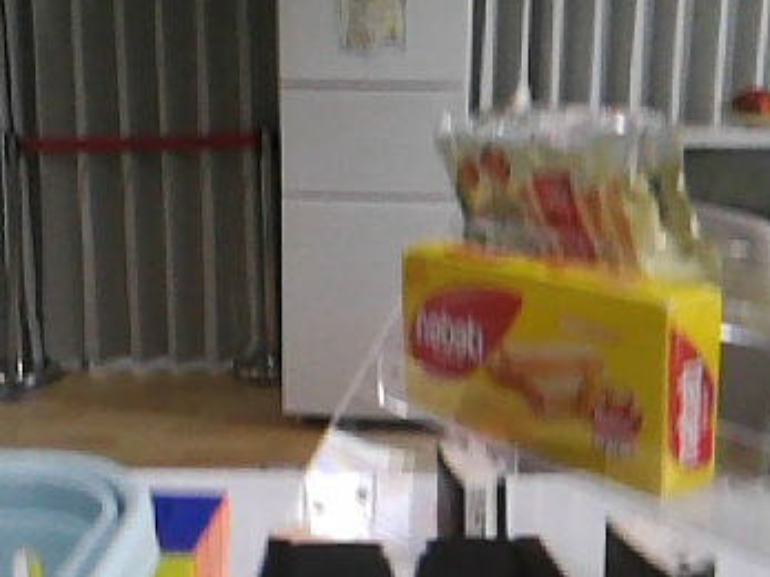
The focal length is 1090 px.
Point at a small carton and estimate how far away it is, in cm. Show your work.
Position in the image: (575, 362)
Edges: (544, 455), (575, 264)
Span in the image = sqrt((575 - 544)^2 + (455 - 264)^2) = 193 px
Physical span ≈ 9.7 cm
Distance from the camera = focal length * physical span / span in the image = 1090 * 9.7 / 193 = 54.8 cm
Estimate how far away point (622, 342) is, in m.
0.500
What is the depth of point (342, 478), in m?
0.657
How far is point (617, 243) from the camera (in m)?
0.550
